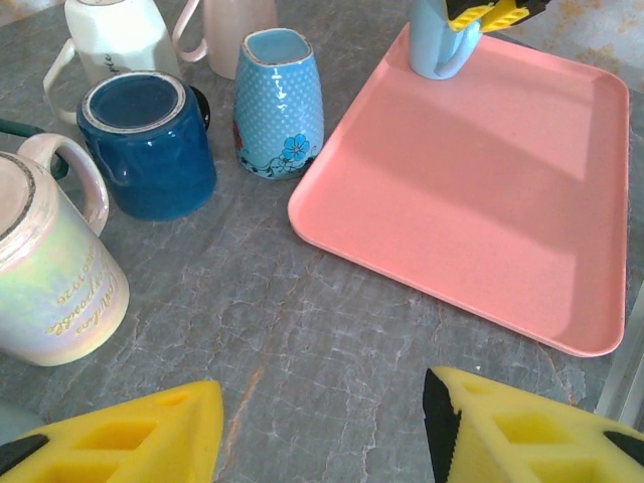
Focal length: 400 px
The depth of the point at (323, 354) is 27.5 cm.
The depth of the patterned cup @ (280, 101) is 29.9 cm.
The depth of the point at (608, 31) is 52.3 cm.
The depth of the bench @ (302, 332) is 28.2 cm.
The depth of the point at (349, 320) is 28.9 cm.
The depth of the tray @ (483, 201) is 35.7 cm.
